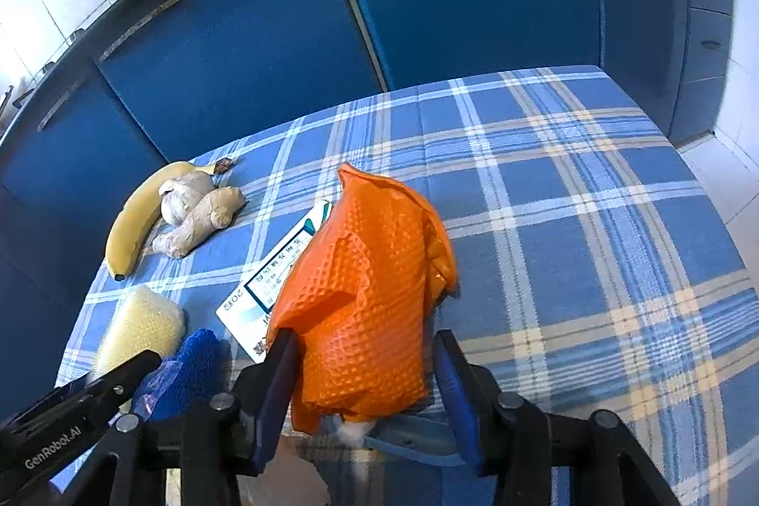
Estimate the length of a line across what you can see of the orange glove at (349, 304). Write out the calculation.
Actual size ≈ 5.1 cm
Opposite edges: (283, 286), (423, 325)
Size in pixels = √((423 − 283)² + (325 − 286)²) = 145 px
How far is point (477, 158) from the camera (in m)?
0.197
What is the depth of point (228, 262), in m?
0.218
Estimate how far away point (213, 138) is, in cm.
47.7
